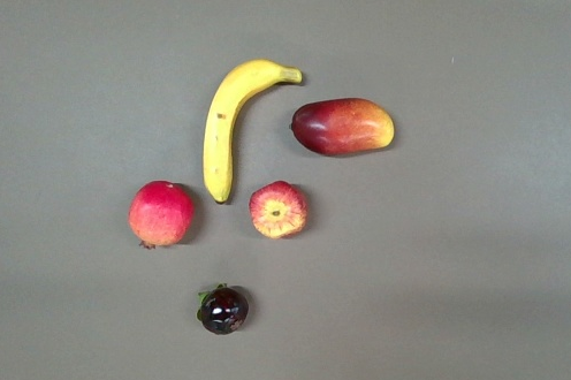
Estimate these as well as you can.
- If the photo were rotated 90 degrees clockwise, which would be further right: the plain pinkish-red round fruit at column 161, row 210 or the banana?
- the banana
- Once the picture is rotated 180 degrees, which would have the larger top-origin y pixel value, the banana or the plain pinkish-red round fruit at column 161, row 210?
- the banana
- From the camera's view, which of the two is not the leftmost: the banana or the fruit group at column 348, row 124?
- the fruit group
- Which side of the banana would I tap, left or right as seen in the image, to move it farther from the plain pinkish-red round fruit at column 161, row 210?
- left
